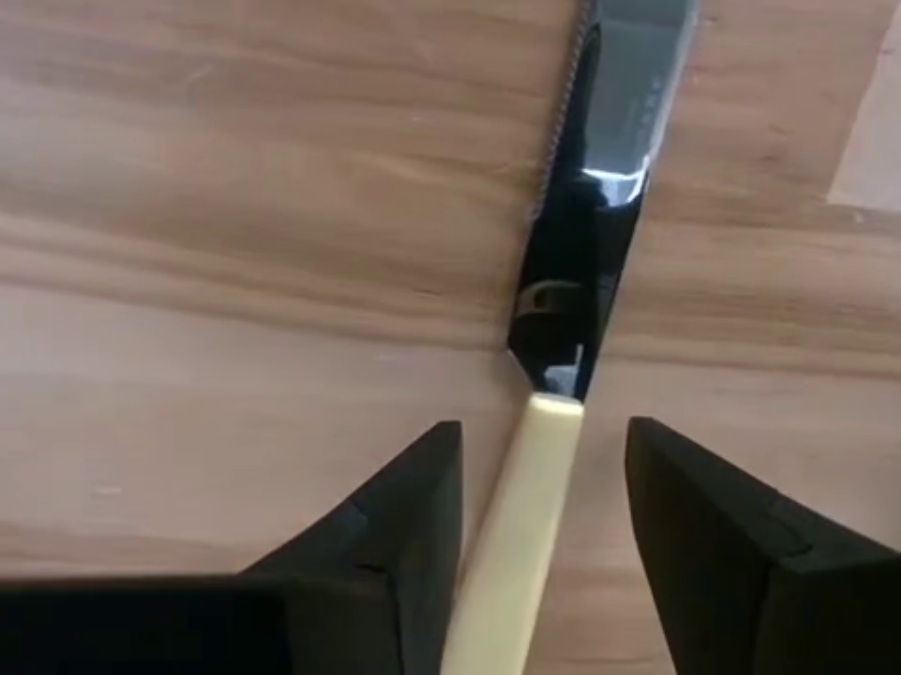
<question>Fingertips to the dark serrated blade seen at <633, 34>, what's the distance? Give it in m. Number only.</question>
<answer>0.068</answer>
